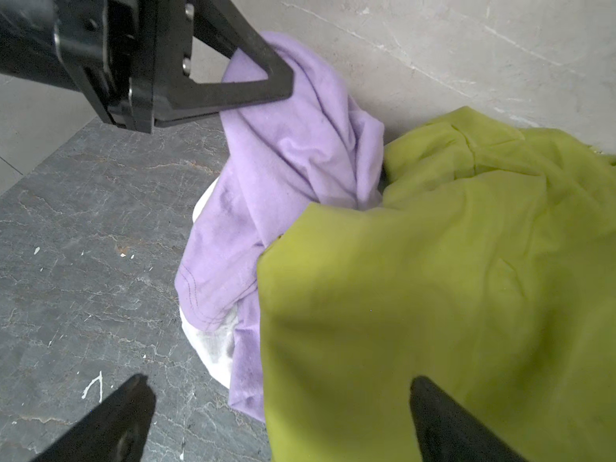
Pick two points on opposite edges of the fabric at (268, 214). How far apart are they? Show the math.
Actual size ≈ 19.2 cm
Edge pixels: (207, 330), (341, 80)
Size in the image = √((341 - 207)² + (330 - 80)²) = 284 px
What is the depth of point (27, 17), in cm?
9.2
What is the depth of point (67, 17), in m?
0.08
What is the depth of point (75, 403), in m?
0.26
